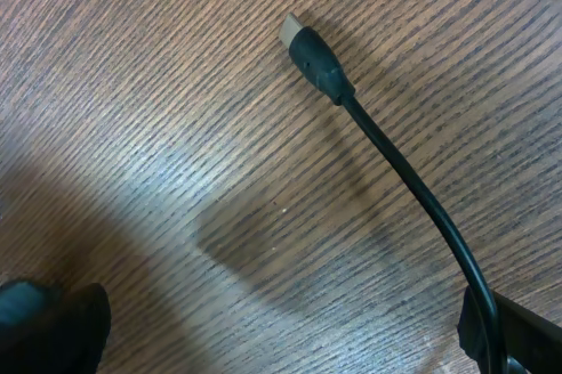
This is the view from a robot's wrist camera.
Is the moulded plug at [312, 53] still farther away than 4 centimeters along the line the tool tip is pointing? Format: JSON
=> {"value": false}
